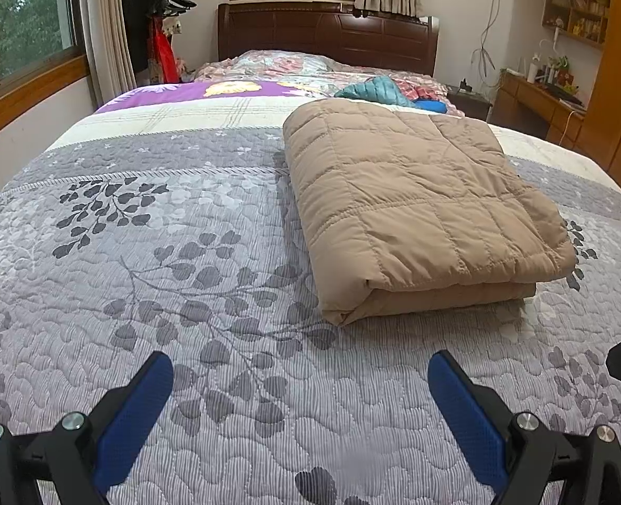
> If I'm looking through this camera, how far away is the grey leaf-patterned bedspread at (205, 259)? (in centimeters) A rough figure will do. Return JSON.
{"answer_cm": 29}
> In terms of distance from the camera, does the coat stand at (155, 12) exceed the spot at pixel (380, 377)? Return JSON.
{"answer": true}
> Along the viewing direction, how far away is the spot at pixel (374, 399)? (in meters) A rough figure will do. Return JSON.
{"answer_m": 0.20}
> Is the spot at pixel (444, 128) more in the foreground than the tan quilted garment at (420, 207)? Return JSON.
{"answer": false}
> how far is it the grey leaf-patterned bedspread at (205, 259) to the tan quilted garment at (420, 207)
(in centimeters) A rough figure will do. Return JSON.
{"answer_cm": 19}
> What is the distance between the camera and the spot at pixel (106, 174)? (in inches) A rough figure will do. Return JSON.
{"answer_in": 15}
